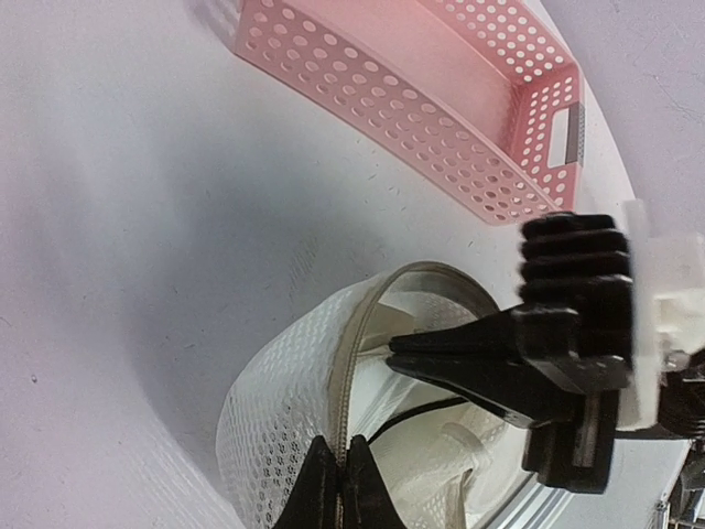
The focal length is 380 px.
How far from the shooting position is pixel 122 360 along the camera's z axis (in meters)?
0.191

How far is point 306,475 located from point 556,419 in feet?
0.324

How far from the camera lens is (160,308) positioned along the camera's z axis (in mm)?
205

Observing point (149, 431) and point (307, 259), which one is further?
point (307, 259)

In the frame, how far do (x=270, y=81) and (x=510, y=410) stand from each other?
10.03 inches

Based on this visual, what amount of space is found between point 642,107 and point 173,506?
771mm

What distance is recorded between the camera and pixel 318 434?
9.0cm

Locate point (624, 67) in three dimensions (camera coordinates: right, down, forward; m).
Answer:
(0.458, -0.312, 0.439)

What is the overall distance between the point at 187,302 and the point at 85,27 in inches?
8.65

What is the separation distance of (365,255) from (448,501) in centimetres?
17.1

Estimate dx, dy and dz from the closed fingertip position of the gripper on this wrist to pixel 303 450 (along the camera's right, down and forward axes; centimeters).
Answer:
(-1.1, 0.3, 0.7)

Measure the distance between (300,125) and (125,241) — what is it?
0.471 feet

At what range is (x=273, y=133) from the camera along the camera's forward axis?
0.814ft

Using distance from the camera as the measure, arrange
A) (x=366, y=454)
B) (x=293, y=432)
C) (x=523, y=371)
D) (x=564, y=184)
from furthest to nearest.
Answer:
(x=564, y=184), (x=523, y=371), (x=293, y=432), (x=366, y=454)

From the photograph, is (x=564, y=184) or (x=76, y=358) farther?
(x=564, y=184)

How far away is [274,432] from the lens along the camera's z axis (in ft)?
0.377

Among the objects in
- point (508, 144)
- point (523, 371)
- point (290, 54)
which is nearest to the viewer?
point (523, 371)

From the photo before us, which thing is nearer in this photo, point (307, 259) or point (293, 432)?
point (293, 432)

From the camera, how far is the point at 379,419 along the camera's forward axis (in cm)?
18.1

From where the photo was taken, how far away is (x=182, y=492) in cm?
19.3

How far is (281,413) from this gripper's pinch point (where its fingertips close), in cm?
2.8

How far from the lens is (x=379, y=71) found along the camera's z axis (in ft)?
0.670

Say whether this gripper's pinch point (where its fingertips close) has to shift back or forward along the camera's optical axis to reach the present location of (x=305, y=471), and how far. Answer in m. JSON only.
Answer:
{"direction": "back", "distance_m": 0.019}

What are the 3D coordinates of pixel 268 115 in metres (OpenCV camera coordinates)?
(-0.053, -0.101, 0.248)

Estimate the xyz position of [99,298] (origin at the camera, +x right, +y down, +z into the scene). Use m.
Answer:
(-0.144, 0.023, 0.190)

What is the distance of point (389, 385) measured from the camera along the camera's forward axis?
0.180m

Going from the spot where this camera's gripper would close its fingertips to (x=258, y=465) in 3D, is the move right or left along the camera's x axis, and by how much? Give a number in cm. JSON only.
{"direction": "left", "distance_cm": 3.0}
